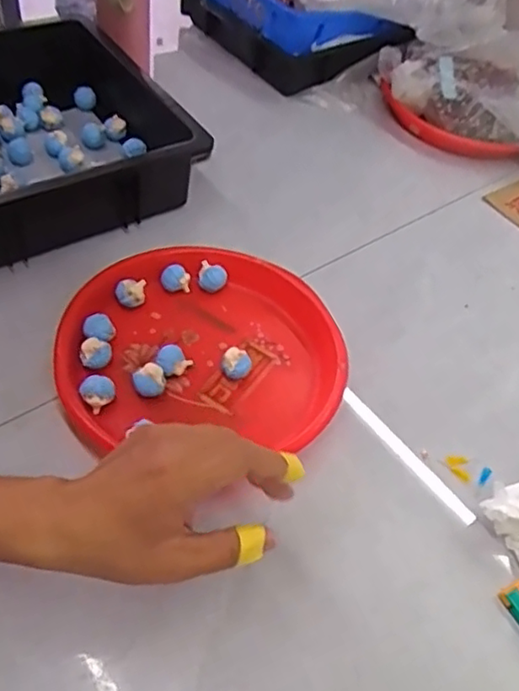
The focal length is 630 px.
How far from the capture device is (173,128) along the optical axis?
2.394 ft

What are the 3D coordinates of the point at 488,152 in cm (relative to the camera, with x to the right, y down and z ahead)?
(30.8, -26.0, 85.4)

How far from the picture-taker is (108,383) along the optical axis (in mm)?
530

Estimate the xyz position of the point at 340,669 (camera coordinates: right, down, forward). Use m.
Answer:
(0.057, 0.227, 0.444)

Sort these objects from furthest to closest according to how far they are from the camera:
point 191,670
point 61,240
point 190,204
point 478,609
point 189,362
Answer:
point 190,204 > point 61,240 > point 189,362 > point 478,609 > point 191,670

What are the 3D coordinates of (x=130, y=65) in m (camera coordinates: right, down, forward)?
(-0.152, -0.330, 0.733)

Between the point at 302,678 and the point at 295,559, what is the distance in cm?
8.2

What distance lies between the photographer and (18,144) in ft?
2.34

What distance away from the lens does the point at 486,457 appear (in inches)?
21.99

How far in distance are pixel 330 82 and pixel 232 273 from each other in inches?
16.88

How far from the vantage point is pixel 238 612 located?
460mm

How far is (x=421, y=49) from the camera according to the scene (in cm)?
89.6

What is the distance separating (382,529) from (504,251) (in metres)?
0.40

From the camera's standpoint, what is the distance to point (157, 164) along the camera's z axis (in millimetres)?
622

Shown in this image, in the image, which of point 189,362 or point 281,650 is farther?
point 189,362

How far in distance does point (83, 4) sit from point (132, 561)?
0.70 metres

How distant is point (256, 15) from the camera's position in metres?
0.88

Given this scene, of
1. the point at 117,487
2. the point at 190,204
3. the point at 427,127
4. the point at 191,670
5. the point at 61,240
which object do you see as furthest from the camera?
the point at 427,127

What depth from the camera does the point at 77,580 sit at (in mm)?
450

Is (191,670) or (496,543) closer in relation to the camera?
(191,670)

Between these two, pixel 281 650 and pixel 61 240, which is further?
pixel 61 240

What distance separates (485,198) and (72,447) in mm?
591

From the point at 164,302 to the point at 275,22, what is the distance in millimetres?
479
